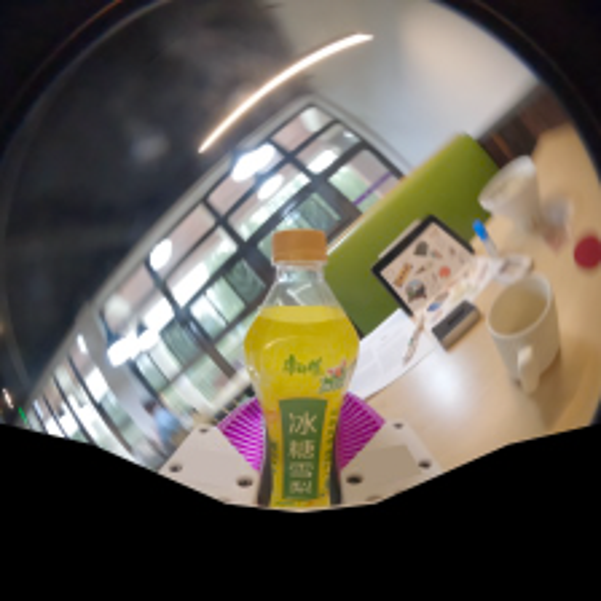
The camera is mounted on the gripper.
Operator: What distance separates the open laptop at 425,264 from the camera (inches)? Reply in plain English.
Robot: In camera coordinates, the open laptop at 425,264 has a depth of 20.7 in.
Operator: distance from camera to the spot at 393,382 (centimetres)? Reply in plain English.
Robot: Measured from the camera, the spot at 393,382 is 35.2 cm away.
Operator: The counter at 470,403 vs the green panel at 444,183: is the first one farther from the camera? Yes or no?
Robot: No.
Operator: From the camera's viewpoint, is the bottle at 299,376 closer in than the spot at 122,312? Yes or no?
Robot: Yes.
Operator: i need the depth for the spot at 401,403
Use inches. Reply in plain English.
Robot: The spot at 401,403 lies at roughly 11.3 in from the camera.
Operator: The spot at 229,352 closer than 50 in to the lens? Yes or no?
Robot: No.
